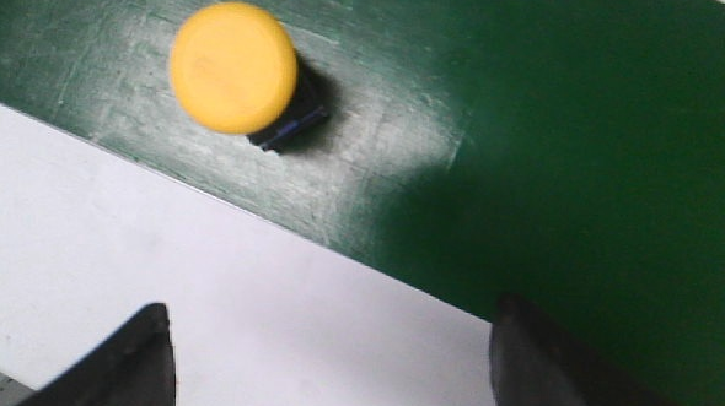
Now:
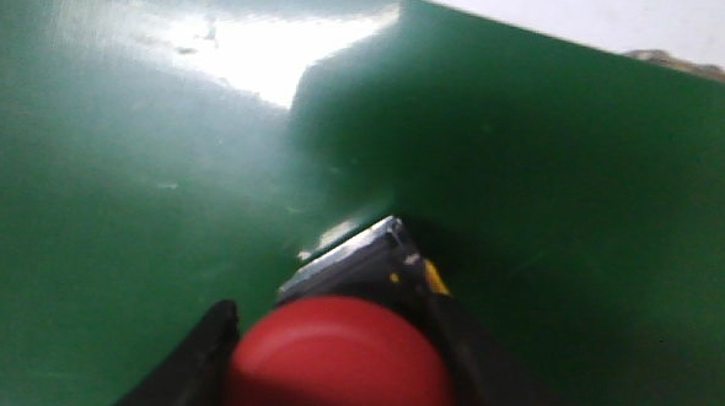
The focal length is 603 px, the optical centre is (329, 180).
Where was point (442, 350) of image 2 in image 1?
on the gripper
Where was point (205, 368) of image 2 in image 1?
on the gripper
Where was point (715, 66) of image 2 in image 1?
out of view
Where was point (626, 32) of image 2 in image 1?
out of view
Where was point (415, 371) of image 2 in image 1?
moved
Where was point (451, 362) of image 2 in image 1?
on the gripper
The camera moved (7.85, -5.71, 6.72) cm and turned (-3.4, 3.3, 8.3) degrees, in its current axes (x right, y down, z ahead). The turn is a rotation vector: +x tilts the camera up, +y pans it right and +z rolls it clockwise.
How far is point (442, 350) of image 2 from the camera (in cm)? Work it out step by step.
Same point in image 1: it moves with the camera, so can't triangulate
Depth ≈ 9.8 cm
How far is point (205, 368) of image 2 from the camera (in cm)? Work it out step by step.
Same point in image 1: it moves with the camera, so can't triangulate
Depth ≈ 8.7 cm
